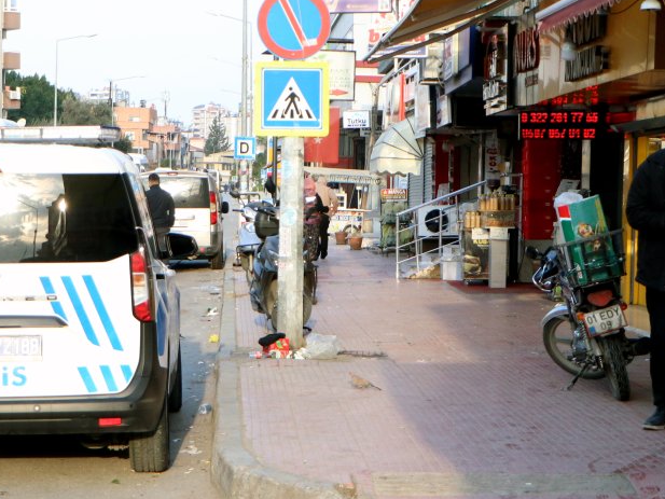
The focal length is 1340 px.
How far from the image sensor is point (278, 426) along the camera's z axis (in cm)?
840

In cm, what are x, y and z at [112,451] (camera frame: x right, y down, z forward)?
(-142, 130, 858)

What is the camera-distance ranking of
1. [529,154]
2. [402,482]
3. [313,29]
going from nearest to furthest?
[402,482] < [313,29] < [529,154]

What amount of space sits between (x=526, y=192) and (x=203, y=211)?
26.3 feet

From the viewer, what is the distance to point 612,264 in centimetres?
1006

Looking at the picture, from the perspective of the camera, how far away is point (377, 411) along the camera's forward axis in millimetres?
9124

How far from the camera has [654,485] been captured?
274 inches

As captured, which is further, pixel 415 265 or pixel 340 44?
pixel 340 44

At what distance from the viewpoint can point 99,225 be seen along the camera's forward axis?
7.42 meters

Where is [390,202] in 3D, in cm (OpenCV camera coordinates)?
(164, -134, 3811)

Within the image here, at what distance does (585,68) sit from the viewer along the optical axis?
14.8 metres

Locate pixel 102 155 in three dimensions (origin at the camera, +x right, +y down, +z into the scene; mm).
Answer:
(-1324, -541, 7689)

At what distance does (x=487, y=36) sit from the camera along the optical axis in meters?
21.1

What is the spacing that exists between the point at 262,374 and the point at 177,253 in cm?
136

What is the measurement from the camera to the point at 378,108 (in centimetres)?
4958

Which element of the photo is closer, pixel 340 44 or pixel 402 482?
pixel 402 482

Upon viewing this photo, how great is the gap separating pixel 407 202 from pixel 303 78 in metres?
26.7

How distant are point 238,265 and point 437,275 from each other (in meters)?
4.93

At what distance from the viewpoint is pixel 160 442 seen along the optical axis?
7.76m

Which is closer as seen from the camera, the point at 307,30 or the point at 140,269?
the point at 140,269

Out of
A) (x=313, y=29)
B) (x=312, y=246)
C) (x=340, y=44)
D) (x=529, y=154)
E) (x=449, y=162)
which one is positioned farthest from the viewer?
(x=340, y=44)

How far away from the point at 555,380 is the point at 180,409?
3.00 m

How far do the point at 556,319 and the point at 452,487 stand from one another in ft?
14.3
